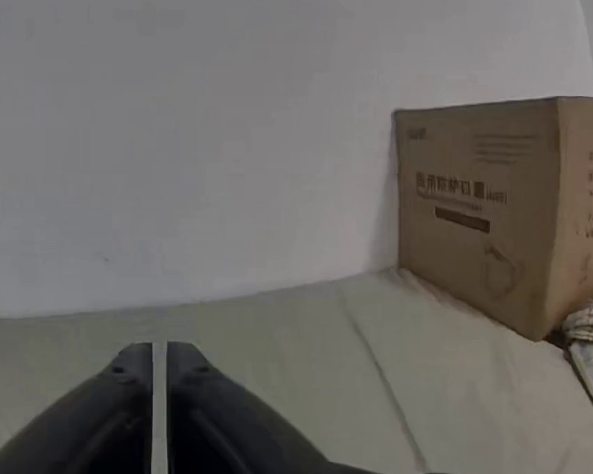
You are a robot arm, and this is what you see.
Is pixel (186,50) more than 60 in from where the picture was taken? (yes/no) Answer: no
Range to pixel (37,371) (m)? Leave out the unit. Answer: 0.680
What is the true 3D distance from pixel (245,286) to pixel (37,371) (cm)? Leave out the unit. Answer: 62.1
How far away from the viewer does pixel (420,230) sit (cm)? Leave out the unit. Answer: 120.5
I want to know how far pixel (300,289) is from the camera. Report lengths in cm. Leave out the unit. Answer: 116.7
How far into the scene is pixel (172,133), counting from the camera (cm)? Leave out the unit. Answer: 97.3
